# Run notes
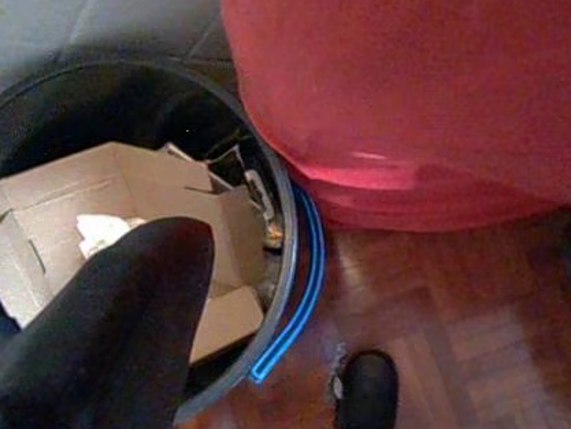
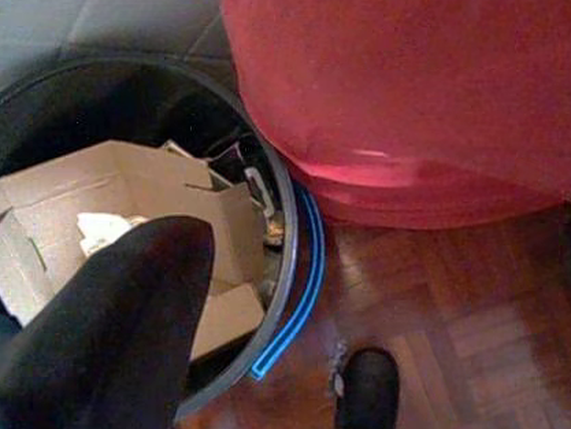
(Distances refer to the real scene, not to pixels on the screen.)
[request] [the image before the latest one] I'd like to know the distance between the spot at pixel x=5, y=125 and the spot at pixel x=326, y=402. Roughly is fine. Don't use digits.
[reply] eighteen inches
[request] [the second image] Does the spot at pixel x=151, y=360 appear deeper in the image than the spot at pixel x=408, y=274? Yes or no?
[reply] no
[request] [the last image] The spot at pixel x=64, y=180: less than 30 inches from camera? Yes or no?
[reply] yes
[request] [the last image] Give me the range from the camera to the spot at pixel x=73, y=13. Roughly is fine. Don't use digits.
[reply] eighteen inches
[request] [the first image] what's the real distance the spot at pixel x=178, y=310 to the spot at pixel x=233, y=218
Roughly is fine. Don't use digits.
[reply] eighteen inches
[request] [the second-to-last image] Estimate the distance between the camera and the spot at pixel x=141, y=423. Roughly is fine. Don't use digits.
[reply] three inches
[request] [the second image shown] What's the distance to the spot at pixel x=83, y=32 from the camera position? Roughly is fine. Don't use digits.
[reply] nineteen inches
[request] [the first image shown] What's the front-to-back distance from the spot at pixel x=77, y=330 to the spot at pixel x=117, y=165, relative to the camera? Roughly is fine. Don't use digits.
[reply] twenty inches
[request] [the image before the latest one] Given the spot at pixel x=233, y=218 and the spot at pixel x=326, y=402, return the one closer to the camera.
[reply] the spot at pixel x=233, y=218
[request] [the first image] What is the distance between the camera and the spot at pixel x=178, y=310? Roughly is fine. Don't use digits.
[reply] three inches
